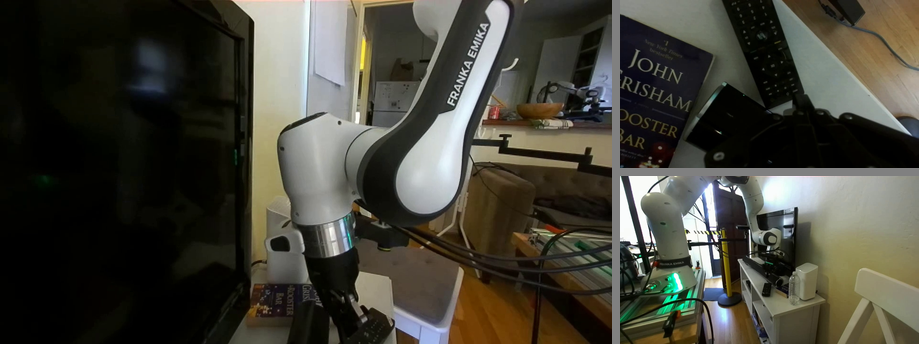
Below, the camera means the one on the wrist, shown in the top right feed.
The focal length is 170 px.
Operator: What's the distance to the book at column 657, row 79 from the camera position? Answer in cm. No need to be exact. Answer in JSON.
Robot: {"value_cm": 19}
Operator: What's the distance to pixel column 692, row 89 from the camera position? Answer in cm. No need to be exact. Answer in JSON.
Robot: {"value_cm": 20}
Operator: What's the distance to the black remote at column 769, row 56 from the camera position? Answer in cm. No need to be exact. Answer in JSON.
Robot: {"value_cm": 21}
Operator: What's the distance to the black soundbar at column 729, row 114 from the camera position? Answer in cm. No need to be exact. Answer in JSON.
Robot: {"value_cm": 17}
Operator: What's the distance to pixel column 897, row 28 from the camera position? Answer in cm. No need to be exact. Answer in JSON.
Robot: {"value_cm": 93}
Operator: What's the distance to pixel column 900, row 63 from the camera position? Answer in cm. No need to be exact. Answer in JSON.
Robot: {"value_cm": 97}
